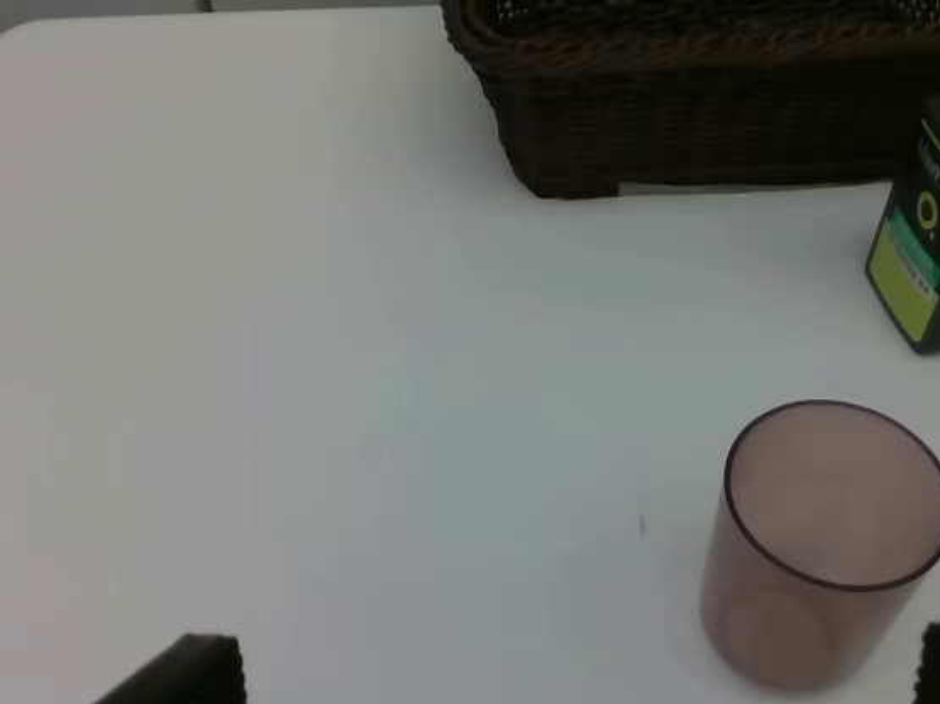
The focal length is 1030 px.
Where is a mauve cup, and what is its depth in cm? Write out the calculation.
Location: (837, 506)
Opposite edges: (723, 655), (894, 422)
Apparent span = √((894 − 723)² + (655 − 422)²) = 289 px
Physical span ≈ 10.3 cm
Depth = focal length × physical span / apparent span = 1030 × 10.3 / 289 = 36.7 cm
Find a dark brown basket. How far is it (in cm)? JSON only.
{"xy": [607, 92], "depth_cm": 47.6}
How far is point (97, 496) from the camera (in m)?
0.417
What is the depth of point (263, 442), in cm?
43.6
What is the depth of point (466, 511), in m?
0.415
